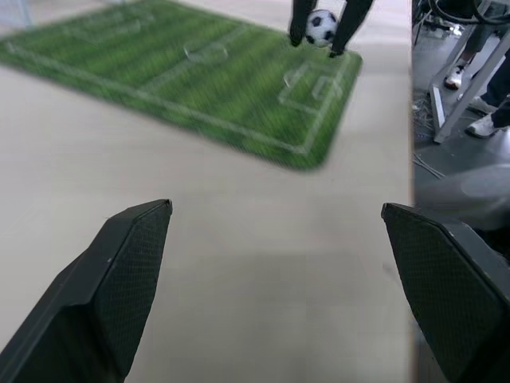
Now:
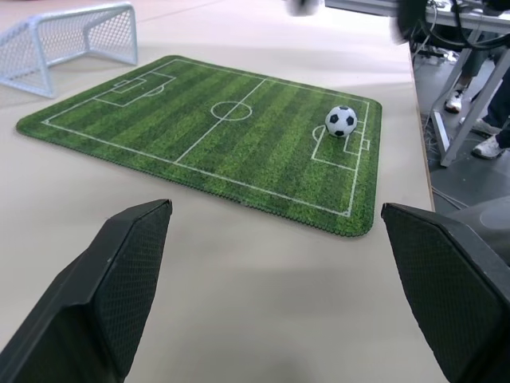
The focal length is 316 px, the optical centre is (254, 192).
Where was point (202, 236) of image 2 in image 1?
[157, 159]
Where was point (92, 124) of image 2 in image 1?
[60, 54]
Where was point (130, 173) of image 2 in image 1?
[94, 101]
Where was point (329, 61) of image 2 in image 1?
hidden
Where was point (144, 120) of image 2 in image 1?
[115, 55]
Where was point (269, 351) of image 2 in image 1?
[205, 256]
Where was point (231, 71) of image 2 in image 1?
[213, 16]
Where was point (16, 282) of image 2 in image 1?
out of view
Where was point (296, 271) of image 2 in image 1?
[243, 194]
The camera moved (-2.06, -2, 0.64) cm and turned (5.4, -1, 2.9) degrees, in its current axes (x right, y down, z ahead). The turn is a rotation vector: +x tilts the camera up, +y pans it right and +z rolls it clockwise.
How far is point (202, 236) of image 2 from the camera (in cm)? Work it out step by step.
In image 1: (157, 159)
Lens distortion: small
Corrected for the turn = (157, 159) rotated by (-5.4, 1, -2.9) degrees = (163, 194)
Parallax in y = 194 - 236 = -42 px
Pixels from centre = 194 - 192 = 2 px
Depth = (focal length * move down - pixels from centre * move ahead) / parallax = (316 * (-2) - 2 * 0.64) / (-42) = (-632 - 1.28) / (-42) = -633.28 / (-42) = 15.1 cm
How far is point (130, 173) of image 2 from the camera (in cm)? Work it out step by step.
In image 1: (94, 101)
Lens distortion: small
Corrected for the turn = (94, 101) rotated by (-5.4, 1, -2.9) degrees = (101, 141)
Parallax in y = 141 - 173 = -32 px
Pixels from centre = 141 - 192 = -51 px
Depth = (focal length * move down - pixels from centre * move ahead) / parallax = (316 * (-2) - (-51) * 0.64) / (-32) = (-632 - (-32.64)) / (-32) = -599.36 / (-32) = 18.7 cm
